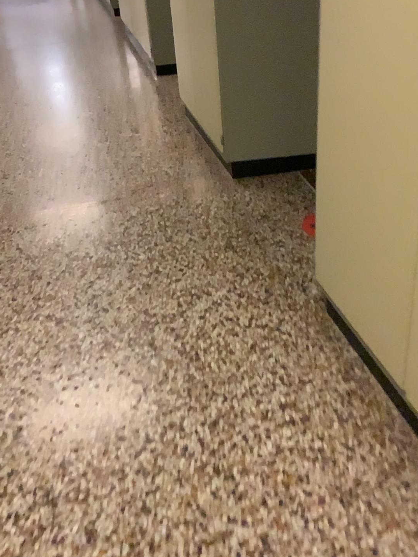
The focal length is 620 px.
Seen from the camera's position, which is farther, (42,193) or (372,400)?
(42,193)

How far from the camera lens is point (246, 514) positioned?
5.12 feet

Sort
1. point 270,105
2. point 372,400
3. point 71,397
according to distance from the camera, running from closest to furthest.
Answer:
1. point 372,400
2. point 71,397
3. point 270,105

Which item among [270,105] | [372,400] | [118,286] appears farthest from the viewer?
[270,105]

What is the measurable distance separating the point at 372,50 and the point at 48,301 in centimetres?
159

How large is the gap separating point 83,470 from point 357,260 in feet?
3.17

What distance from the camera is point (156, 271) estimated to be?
2598 millimetres

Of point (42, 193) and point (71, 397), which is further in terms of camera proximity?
point (42, 193)

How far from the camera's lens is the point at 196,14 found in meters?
3.37

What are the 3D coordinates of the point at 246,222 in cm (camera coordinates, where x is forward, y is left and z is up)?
(291, -18, 26)

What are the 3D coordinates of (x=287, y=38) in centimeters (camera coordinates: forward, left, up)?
(300, -39, 118)

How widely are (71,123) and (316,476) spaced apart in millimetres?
3505

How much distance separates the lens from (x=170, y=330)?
7.40ft

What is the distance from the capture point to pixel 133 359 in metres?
2.13

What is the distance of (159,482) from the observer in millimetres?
1671

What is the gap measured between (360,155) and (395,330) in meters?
0.47

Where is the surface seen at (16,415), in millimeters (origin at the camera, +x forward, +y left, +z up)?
(1940, 596, -422)

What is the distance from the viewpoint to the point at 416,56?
4.15 ft

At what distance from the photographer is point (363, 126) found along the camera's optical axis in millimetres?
1581

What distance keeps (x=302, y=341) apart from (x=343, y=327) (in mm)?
150

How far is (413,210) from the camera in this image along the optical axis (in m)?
1.40

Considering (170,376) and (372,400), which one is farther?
(170,376)

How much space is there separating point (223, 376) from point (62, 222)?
1443mm
